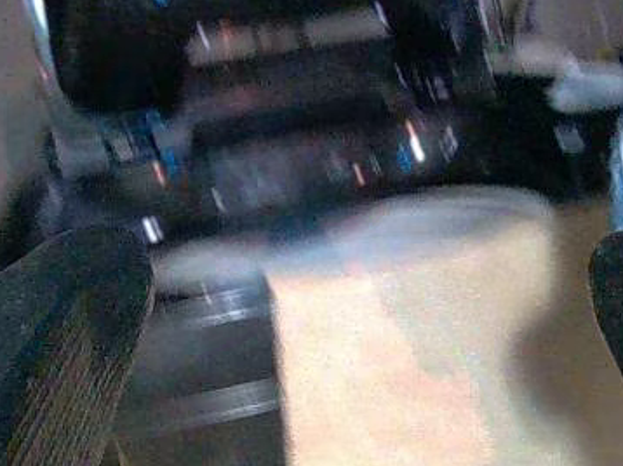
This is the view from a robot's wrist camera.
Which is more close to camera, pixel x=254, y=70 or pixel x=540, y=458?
pixel x=540, y=458

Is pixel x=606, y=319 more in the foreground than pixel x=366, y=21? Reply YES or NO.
YES

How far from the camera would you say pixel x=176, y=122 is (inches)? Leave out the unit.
27.4

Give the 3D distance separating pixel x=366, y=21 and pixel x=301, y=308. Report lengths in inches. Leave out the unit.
17.5

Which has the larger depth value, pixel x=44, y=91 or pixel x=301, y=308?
pixel x=44, y=91

